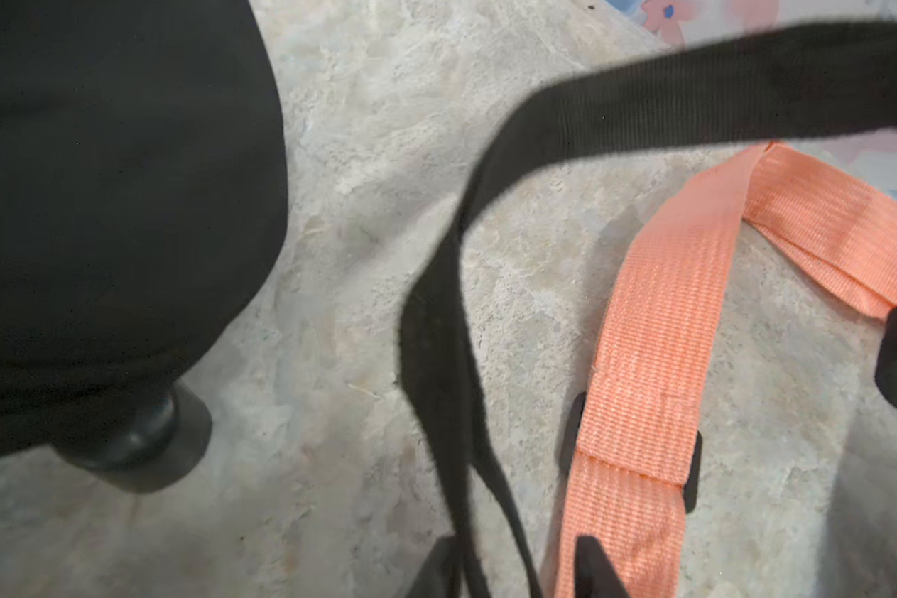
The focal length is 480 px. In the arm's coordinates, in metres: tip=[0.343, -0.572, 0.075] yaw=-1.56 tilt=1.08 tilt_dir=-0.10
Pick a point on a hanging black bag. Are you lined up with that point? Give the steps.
Hanging black bag: at (30, 144)
Where the gripper would land if lowered vertically: (480, 579)
Offset right in the picture ≈ -0.129 m
Offset up in the picture ≈ 0.086 m
Picture right, in the arm's axes = (cos(yaw), sin(yaw)) = (cos(-1.56), sin(-1.56)) = (0.011, -1.000)
Picture up, in the arm's axes = (-sin(yaw), cos(yaw)) = (1.000, 0.011)
Move = offset right × picture right + offset up × picture up = -0.129 × (0.011, -1.000) + 0.086 × (1.000, 0.011) = (0.085, 0.130) m
Target = tip + move = (0.343, -0.572) + (0.085, 0.130) = (0.428, -0.442) m
Distance to move = √(0.085² + 0.130²) = 0.155 m
Lined up (within 0.02 m)? 0.155 ≥ 0.02, so no
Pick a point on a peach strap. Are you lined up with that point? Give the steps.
Peach strap: at (649, 323)
Where the gripper would land if lowered vertically: (480, 579)
Offset right in the picture ≈ 0.056 m
Offset up in the picture ≈ 0.074 m
Picture right, in the arm's axes = (cos(yaw), sin(yaw)) = (cos(-1.56), sin(-1.56)) = (0.011, -1.000)
Picture up, in the arm's axes = (-sin(yaw), cos(yaw)) = (1.000, 0.011)
Move = offset right × picture right + offset up × picture up = 0.056 × (0.011, -1.000) + 0.074 × (1.000, 0.011) = (0.075, -0.055) m
Target = tip + move = (0.343, -0.572) + (0.075, -0.055) = (0.418, -0.627) m
Distance to move = √(0.075² + (-0.055)²) = 0.093 m
Lined up (within 0.02 m)? 0.093 ≥ 0.02, so no
